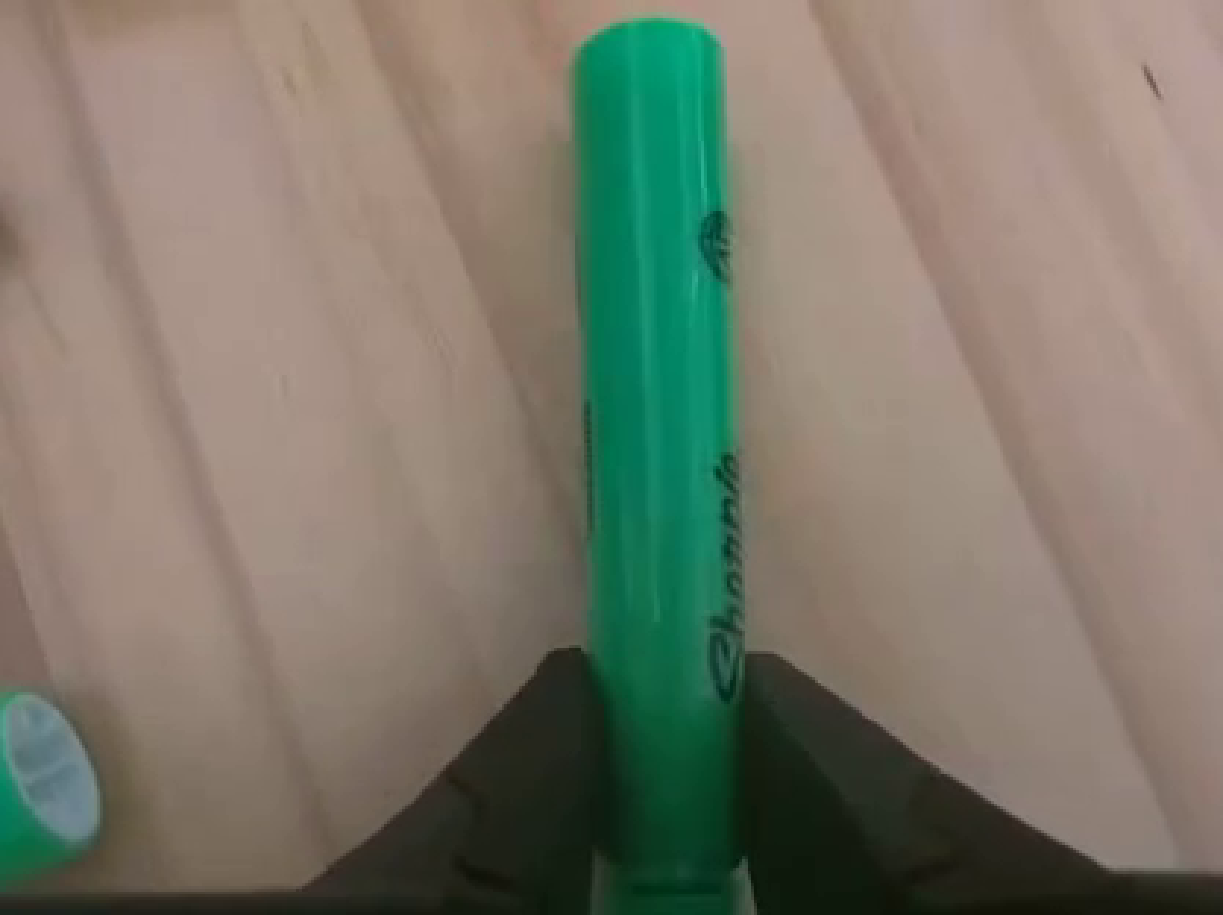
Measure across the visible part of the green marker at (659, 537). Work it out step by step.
Real span ~ 1.5 cm
Endpoints: (587, 538), (736, 536)
Span in pixels = sqrt((736 - 587)**2 + (538 - 536)**2) = 149 px
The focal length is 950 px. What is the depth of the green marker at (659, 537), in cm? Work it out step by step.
Depth = focal length * real span / span in pixels = 950 * 1.5 / 149 = 9.6 cm
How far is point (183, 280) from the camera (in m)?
0.105
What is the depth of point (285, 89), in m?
0.108
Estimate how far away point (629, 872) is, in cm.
9.2
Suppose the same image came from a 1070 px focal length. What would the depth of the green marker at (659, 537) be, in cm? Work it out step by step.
Depth = focal length * real span / span in pixels = 1070 * 1.5 / 149 = 10.8 cm
